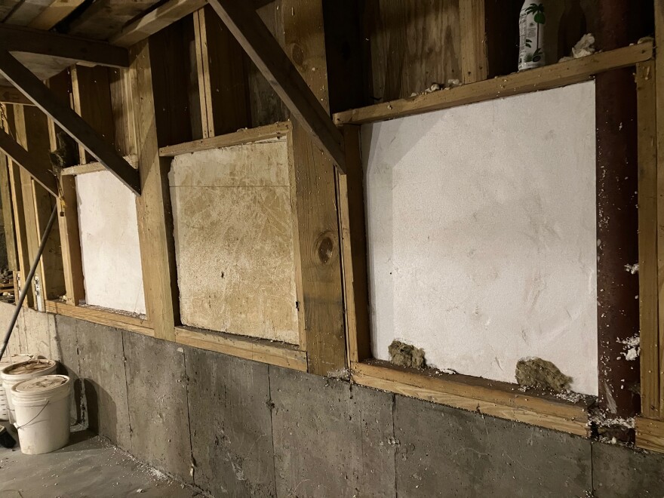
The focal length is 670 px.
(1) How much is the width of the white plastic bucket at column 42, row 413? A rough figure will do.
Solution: 25 cm or so.
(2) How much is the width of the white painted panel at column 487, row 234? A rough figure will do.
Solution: 71 cm or so.
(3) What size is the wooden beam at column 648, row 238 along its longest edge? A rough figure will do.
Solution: It measures roughly 77 cm.
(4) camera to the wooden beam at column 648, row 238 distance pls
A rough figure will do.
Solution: 145 cm from the camera.
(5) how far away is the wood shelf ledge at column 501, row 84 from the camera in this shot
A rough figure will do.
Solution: Roughly 162 cm.
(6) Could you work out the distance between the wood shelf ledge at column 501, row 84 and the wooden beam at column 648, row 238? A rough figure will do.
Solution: That's roughly 50 cm.
